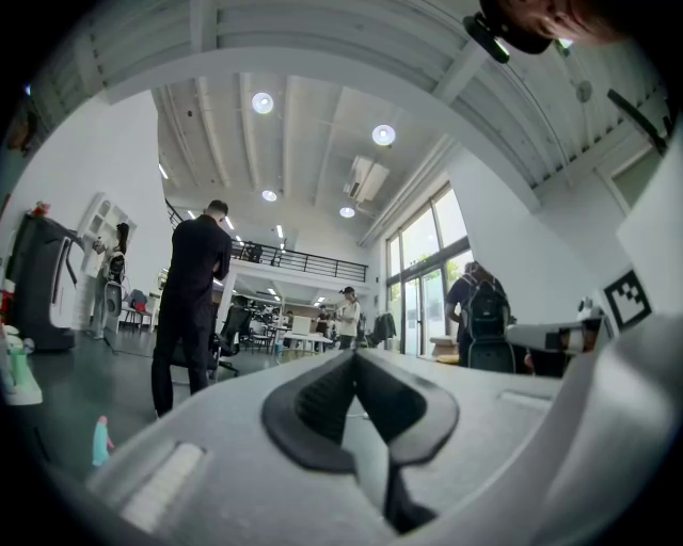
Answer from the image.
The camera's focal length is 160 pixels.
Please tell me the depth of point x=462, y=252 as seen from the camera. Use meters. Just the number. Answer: 2.84
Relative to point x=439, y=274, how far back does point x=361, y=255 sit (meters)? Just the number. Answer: 3.36
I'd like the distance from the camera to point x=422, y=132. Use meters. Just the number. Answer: 3.31
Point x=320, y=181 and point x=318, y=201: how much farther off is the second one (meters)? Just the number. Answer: 0.91
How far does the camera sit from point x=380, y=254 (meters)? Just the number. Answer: 5.86
